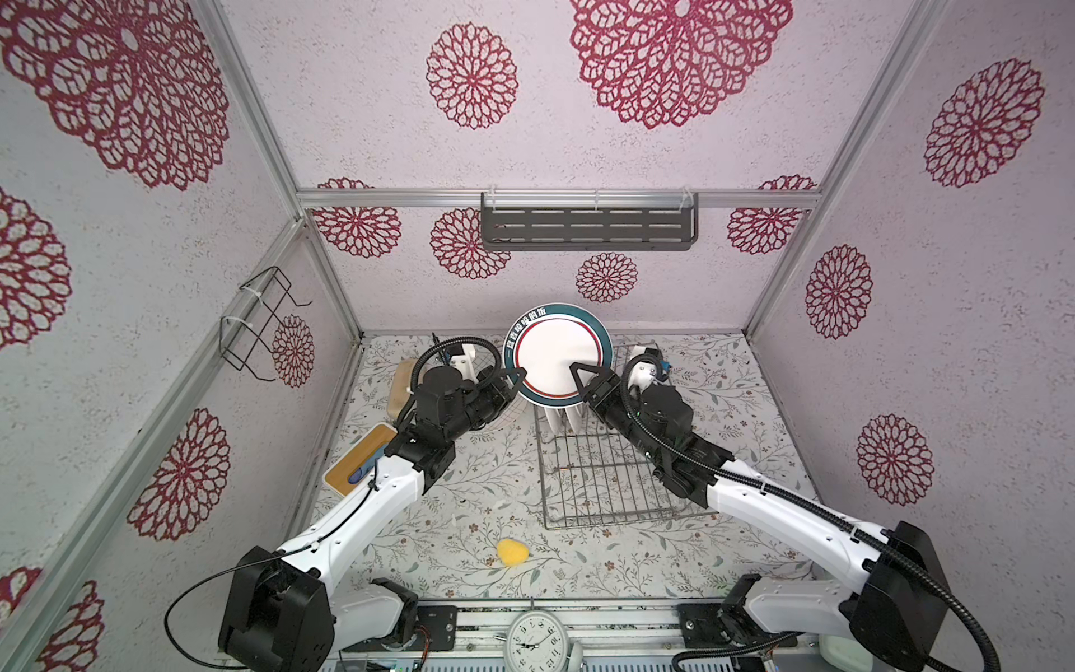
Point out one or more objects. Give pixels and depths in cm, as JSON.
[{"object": "white analog clock", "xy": [536, 640], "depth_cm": 71.0}, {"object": "yellow sponge piece", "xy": [512, 553], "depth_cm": 82.8}]
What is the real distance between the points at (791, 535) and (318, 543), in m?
0.530
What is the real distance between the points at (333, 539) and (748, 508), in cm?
48.7
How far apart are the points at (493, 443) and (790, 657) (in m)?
0.703
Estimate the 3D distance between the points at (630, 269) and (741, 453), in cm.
54.4
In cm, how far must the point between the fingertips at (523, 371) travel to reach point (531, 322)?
9.3
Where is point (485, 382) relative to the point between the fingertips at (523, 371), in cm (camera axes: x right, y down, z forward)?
-5.9, 1.9, -8.7
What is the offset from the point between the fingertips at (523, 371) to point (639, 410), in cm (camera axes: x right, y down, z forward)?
16.7, 5.4, -19.1
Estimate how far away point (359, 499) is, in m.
0.498
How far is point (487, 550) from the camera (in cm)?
85.1
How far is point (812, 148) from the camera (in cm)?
88.1
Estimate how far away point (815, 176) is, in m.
0.928
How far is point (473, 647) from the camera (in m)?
0.750
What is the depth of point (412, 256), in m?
1.077
